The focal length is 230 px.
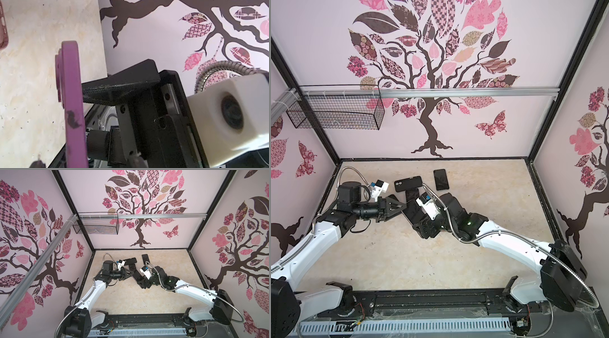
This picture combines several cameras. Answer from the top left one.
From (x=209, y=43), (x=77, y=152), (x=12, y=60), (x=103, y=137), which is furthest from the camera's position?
(x=209, y=43)

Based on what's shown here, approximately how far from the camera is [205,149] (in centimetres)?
20.6

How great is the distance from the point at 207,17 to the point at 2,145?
64.1 centimetres

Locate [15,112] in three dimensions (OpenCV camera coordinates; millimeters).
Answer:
(-190, 44, 355)

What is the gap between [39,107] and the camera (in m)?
0.417

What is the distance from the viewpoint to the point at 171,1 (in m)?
0.740

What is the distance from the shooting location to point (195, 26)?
0.757 m

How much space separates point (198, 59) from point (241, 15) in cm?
16.9

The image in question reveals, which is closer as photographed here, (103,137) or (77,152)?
(77,152)

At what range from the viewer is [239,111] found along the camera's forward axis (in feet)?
0.517

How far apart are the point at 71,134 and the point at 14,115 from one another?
311 mm

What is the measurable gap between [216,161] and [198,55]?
622mm

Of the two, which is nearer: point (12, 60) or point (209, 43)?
point (12, 60)

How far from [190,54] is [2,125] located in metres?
0.610

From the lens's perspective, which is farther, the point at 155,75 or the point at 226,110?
the point at 155,75

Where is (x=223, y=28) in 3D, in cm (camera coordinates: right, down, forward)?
(25.6, -16.2, 74.5)

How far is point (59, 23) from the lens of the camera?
0.476 metres

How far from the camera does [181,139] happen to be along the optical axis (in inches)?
7.66

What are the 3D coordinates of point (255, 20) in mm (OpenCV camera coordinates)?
(333, -174, 723)

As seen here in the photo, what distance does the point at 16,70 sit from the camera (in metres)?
0.349

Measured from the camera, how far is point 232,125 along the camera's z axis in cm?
16.5

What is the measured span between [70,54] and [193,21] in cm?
70.7

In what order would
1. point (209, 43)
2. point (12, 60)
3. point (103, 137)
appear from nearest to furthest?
point (12, 60)
point (103, 137)
point (209, 43)
